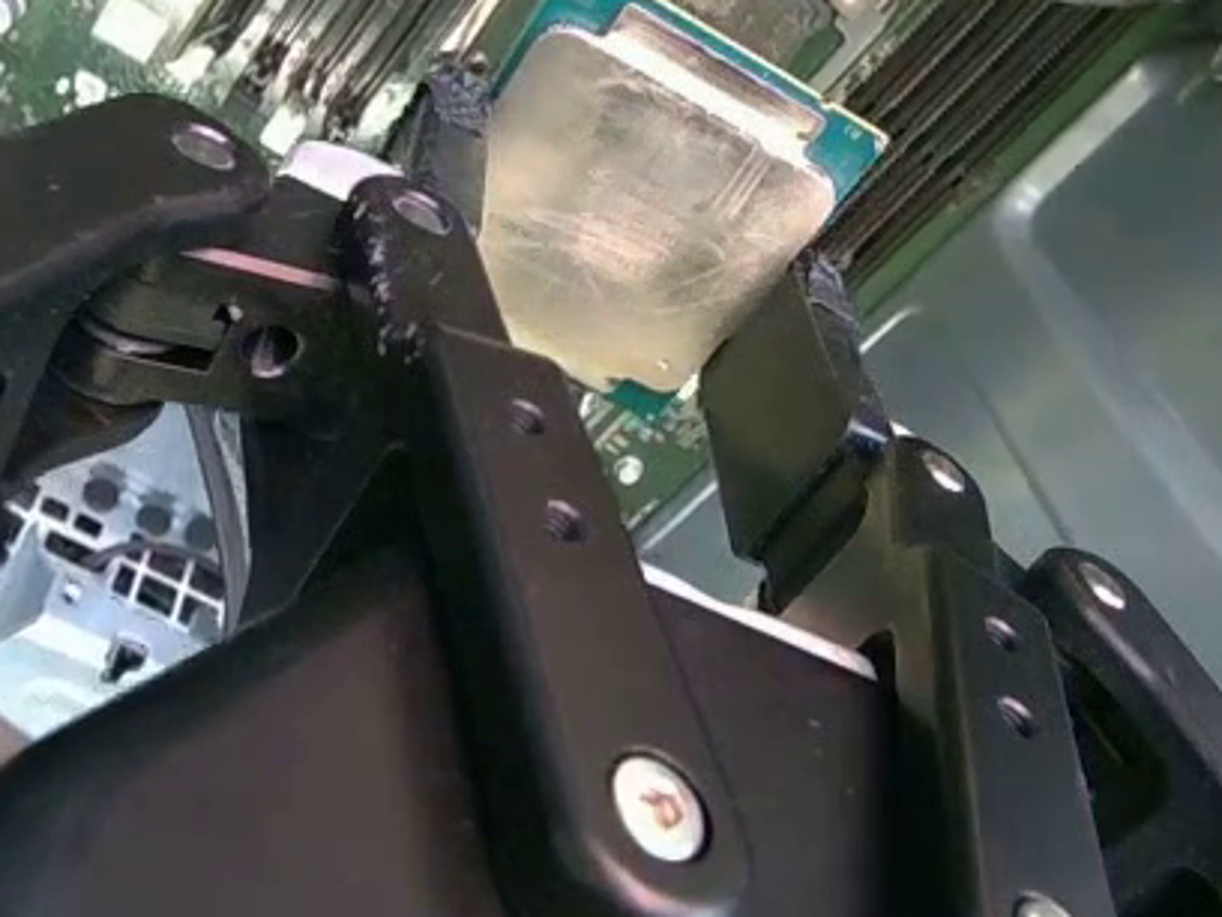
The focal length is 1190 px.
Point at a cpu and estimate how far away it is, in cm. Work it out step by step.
Pixel: (651, 205)
Edge pixels: (490, 107), (770, 280)
Apparent size = sqrt((770 - 490)**2 + (280 - 107)**2) = 329 px
True size ~ 4.2 cm
Depth = focal length * true size / apparent size = 1190 * 4.2 / 329 = 15.2 cm
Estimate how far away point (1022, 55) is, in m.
0.267
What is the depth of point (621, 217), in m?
0.144
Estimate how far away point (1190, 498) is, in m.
0.205
